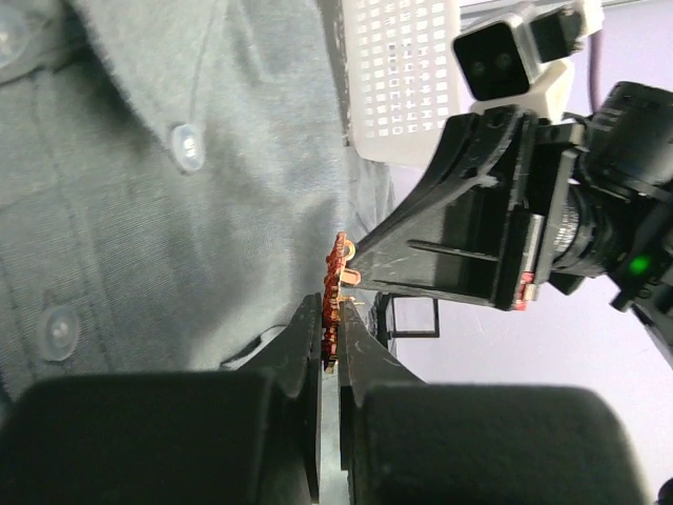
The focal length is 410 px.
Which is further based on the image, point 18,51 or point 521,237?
point 521,237

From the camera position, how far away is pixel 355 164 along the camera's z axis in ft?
1.272

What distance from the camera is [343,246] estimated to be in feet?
0.463

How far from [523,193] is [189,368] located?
171 millimetres

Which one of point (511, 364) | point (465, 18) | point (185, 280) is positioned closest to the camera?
point (185, 280)

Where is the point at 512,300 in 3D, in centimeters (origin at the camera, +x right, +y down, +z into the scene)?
(8.4, 2.1, 19.6)

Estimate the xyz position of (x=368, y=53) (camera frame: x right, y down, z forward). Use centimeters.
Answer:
(2.8, -18.8, 37.8)

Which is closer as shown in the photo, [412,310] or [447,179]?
[447,179]

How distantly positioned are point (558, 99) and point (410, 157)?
0.581 ft

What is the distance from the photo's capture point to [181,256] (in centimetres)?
13.2

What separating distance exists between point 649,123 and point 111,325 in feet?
0.895

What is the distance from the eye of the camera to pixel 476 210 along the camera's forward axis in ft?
0.680

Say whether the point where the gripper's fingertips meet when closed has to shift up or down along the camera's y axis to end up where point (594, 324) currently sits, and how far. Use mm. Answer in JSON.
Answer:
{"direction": "down", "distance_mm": 93}

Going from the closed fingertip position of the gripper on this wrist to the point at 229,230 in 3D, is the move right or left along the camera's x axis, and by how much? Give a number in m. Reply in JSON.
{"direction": "left", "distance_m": 0.040}

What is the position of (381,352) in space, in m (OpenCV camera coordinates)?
(0.010, 0.022, 0.095)

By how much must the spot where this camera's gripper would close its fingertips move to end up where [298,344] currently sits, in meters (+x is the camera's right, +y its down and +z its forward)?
(-0.008, 0.002, -0.049)

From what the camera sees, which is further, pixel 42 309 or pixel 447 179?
pixel 447 179

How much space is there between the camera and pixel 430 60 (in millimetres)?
351

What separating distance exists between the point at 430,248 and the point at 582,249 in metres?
0.102

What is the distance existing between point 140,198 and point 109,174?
12 mm

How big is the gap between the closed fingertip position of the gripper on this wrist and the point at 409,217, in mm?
67

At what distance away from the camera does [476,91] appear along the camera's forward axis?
0.806ft

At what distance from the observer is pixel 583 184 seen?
250 millimetres

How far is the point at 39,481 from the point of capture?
2.9 centimetres

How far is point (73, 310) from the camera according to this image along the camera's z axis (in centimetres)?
9.2

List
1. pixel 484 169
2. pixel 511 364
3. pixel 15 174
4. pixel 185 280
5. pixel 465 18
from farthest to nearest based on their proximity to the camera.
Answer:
pixel 511 364, pixel 465 18, pixel 484 169, pixel 185 280, pixel 15 174

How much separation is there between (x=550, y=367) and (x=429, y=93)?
55.2 cm
